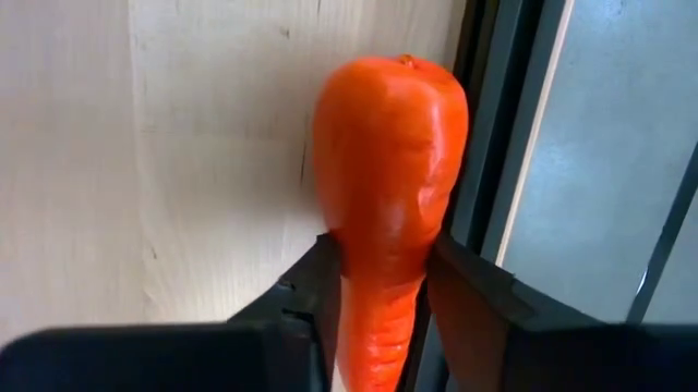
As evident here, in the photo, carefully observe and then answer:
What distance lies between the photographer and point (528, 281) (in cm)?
14.2

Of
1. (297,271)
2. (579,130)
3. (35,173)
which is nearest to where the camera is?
(297,271)

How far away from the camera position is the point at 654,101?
12.6 cm

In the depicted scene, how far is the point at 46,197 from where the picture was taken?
0.107 metres

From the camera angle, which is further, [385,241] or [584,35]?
[584,35]

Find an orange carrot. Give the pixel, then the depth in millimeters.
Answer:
[392, 154], 83 millimeters

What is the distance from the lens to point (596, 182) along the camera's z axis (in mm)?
133

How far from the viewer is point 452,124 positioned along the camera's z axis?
0.285 feet

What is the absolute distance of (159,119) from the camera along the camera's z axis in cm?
10.5

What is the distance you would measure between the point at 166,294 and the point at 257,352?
101 mm

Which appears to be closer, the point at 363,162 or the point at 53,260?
the point at 363,162

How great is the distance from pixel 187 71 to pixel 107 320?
0.090 metres

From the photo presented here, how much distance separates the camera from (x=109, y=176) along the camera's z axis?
0.353 feet

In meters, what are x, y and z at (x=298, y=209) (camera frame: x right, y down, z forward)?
(-0.017, 0.004, 0.119)

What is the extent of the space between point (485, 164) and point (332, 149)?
0.047 m

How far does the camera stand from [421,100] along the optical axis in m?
0.083

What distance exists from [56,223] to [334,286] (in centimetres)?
9.3

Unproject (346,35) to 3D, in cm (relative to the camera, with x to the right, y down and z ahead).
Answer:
(-0.1, -4.9, 10.5)
